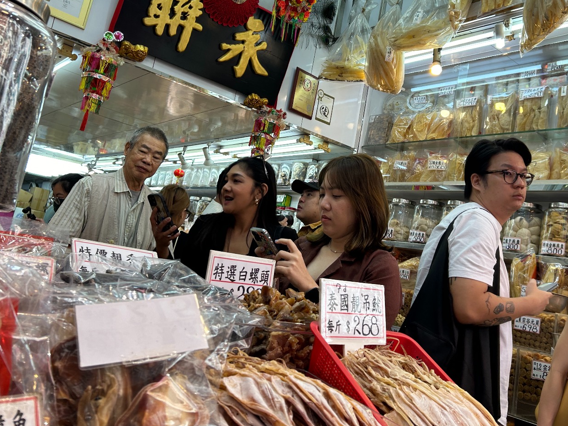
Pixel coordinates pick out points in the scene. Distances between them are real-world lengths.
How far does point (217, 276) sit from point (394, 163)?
2.88m

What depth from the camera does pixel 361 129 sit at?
4.26 m

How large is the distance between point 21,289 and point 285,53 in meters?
3.25

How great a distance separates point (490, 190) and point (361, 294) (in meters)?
1.04

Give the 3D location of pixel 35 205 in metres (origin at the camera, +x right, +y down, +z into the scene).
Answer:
(-4.01, -0.12, 7.94)

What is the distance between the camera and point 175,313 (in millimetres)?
702

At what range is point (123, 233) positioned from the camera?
2.91m

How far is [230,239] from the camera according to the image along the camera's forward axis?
2.58 metres

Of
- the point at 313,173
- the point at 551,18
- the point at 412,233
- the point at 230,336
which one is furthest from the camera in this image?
the point at 313,173

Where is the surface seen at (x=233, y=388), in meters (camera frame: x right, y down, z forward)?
(-0.07, 0.26, 0.72)

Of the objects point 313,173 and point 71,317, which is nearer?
point 71,317

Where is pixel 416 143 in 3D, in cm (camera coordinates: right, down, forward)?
(107, -56, 381)

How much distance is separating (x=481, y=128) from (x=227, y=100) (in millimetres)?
1880

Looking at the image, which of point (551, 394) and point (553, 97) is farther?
point (553, 97)

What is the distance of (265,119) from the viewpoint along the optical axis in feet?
11.9

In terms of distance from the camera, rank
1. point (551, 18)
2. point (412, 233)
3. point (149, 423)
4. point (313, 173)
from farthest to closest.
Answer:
1. point (313, 173)
2. point (412, 233)
3. point (551, 18)
4. point (149, 423)

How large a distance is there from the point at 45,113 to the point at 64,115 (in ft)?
0.61

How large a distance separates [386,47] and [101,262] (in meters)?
2.08

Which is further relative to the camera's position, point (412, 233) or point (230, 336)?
point (412, 233)

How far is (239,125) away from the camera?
14.1 feet

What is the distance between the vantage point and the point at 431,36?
2373mm

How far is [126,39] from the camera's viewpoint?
9.86 feet

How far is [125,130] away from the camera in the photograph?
17.7 ft
